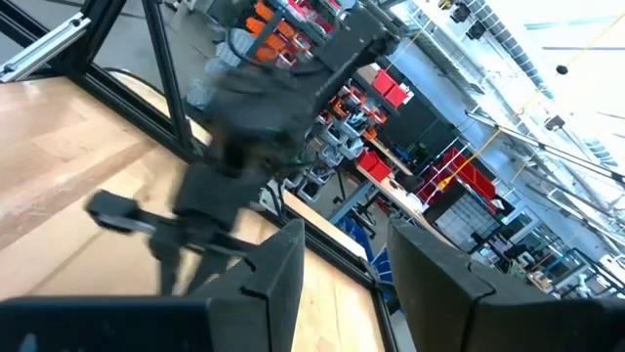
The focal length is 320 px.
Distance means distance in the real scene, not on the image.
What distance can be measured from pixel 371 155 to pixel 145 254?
6.390 feet

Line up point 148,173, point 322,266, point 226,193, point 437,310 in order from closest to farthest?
point 437,310
point 226,193
point 148,173
point 322,266

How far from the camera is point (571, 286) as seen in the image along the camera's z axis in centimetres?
453.8

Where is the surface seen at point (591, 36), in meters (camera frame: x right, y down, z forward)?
(2.949, -1.501, 3.327)

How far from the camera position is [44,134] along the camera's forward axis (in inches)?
16.01

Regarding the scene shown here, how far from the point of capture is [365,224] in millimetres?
3229

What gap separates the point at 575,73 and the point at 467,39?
1.27 m

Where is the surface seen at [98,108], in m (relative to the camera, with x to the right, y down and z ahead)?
(-0.363, -0.118, 0.527)

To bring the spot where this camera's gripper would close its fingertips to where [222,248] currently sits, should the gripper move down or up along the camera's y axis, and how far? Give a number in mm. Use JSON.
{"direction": "down", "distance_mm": 42}

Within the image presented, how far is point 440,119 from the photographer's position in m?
4.25

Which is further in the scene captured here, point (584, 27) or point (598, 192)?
point (598, 192)

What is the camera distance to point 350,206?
2.61 metres

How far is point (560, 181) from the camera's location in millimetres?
4571

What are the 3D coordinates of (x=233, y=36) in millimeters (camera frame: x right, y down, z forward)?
(-609, -1077, 2397)

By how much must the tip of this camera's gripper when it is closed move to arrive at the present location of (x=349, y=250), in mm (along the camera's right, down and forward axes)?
(73, 153, 635)

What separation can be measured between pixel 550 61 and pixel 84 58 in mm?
4576

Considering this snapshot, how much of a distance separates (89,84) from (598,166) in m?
5.36

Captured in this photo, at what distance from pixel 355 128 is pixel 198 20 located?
3.54 m

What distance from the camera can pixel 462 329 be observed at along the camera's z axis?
61mm

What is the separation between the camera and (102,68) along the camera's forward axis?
1.946ft

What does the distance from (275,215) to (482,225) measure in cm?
221.9

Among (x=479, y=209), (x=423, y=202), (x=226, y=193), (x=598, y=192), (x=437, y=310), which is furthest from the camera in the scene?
(x=598, y=192)

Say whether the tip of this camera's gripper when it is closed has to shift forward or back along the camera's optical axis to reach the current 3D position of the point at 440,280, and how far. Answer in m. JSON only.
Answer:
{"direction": "back", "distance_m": 0.040}

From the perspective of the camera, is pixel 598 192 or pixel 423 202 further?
pixel 598 192

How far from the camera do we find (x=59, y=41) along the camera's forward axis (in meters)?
0.48

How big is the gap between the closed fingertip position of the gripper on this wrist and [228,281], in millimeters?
54

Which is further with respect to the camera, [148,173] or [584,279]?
[584,279]
